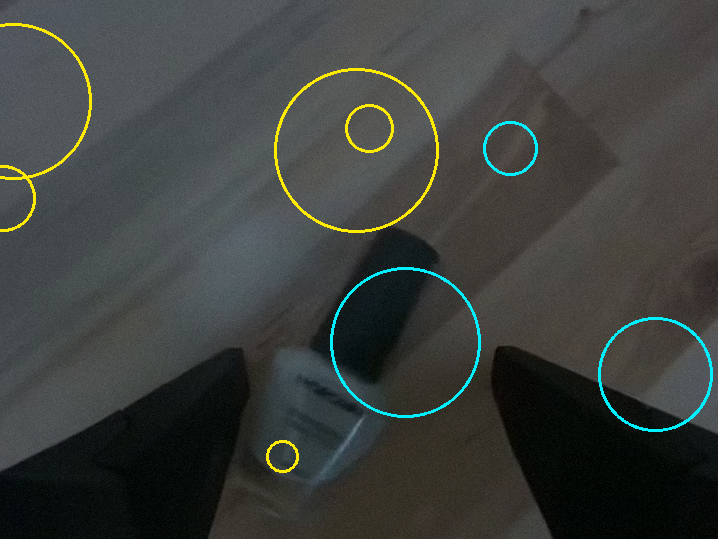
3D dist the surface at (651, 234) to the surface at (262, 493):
0.11 m.
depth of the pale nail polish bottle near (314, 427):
0.10 m.
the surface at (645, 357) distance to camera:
0.12 m.
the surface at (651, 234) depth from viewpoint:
0.12 m.
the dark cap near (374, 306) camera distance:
0.11 m.
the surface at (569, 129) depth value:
0.12 m.
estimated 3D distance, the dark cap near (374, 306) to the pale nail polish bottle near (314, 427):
0.03 m.
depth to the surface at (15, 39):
0.11 m.
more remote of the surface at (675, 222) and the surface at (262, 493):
The surface at (675, 222).
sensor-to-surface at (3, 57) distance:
0.11 m.
